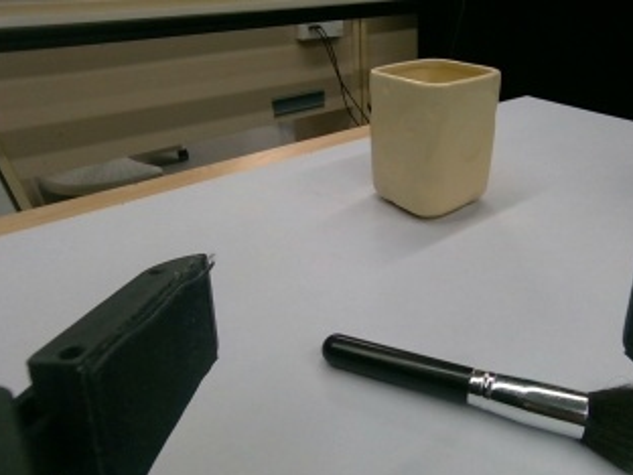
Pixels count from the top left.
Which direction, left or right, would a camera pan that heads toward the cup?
right
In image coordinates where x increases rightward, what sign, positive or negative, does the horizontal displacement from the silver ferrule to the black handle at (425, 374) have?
negative
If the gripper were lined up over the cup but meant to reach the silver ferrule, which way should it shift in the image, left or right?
right
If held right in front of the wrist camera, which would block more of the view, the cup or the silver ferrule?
the cup
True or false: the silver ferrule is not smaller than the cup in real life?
false
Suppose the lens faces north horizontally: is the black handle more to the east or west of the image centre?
east
